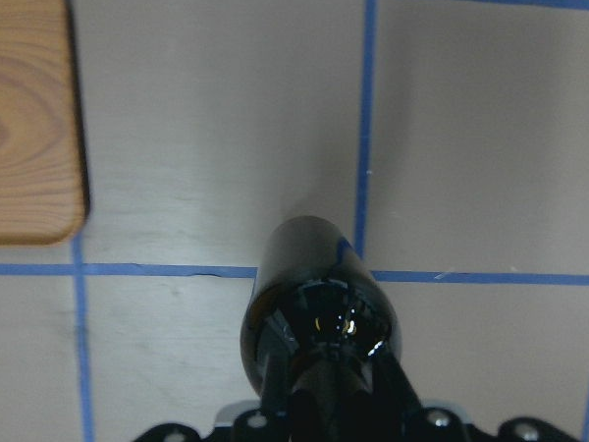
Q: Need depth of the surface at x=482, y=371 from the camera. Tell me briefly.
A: I'd estimate 0.437 m.
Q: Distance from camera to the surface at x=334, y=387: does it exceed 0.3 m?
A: No
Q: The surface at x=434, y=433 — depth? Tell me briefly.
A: Its depth is about 0.108 m.
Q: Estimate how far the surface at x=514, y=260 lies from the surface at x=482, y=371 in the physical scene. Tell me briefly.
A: It comes to 0.112 m.
